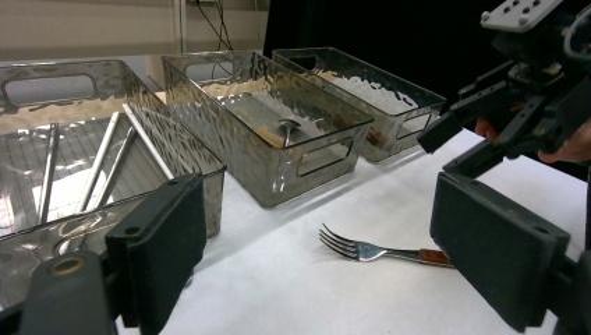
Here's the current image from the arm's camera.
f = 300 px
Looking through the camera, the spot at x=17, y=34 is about 110.2 cm away.
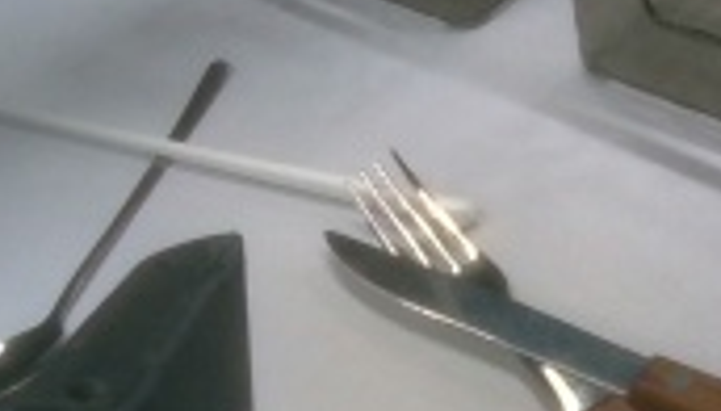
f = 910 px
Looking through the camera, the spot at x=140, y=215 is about 32.2 cm away.
